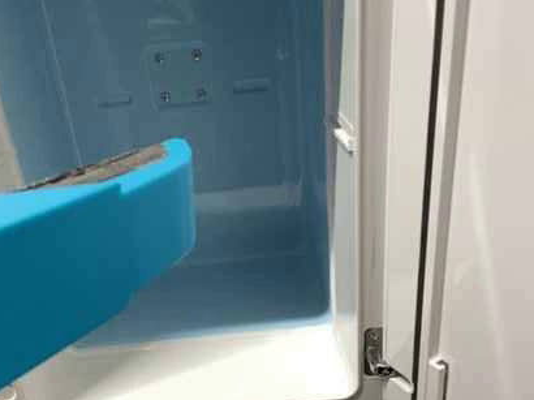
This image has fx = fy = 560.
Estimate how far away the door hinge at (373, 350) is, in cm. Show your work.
Real size ≈ 2.9 cm
Opposite edges: (366, 330), (383, 377)
Apparent size = √((383 - 366)² + (377 - 330)²) = 50 px
Depth = focal length · real size / apparent size = 560 · 2.9 / 50 = 32.5 cm
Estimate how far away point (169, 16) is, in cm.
43.4
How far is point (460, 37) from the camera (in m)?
0.235
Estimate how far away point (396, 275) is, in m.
0.310
